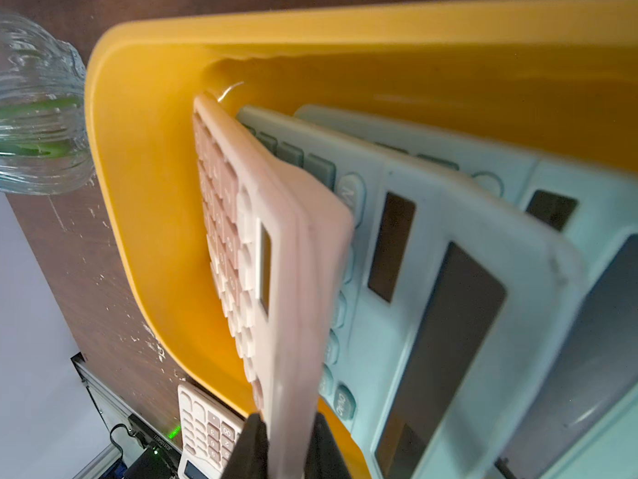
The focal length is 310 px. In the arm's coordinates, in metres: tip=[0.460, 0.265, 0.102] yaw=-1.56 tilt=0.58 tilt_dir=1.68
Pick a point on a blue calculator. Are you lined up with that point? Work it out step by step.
Blue calculator: pixel (464, 281)
Where the gripper would land: (339, 348)
Offset right in the image ≈ 0.034 m
Offset up in the image ≈ 0.053 m
Image right, in the arm's axes = (cos(yaw), sin(yaw)) = (cos(-1.56), sin(-1.56)) = (0.011, -1.000)
Image up, in the arm's axes = (-sin(yaw), cos(yaw)) = (1.000, 0.011)
Move = offset right · image right + offset up · image up = 0.034 · (0.011, -1.000) + 0.053 · (1.000, 0.011) = (0.053, -0.033) m
New position = tip + move = (0.460, 0.265) + (0.053, -0.033) = (0.513, 0.232) m
Distance to move = √(0.053² + (-0.033)²) = 0.062 m
Lined up (within 0.02 m)? 0.062 ≥ 0.02, so no
